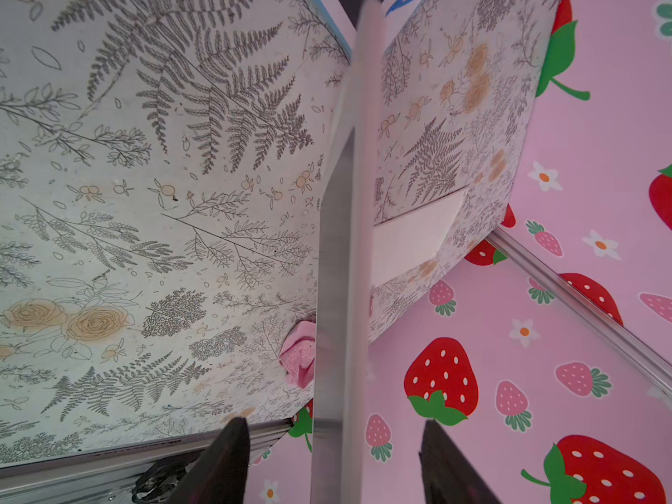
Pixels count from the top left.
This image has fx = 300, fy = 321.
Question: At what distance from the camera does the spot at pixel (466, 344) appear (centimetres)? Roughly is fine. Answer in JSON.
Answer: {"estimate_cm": 72}

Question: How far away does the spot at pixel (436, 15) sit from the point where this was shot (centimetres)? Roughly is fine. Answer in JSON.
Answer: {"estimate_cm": 24}

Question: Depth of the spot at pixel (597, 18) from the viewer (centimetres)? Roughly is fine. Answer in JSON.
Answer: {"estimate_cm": 30}

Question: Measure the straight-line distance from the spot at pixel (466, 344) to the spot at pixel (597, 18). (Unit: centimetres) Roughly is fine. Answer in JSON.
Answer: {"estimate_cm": 60}

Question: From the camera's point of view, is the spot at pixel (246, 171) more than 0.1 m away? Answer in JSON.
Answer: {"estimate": true}

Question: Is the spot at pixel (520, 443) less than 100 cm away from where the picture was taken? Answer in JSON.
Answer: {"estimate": true}

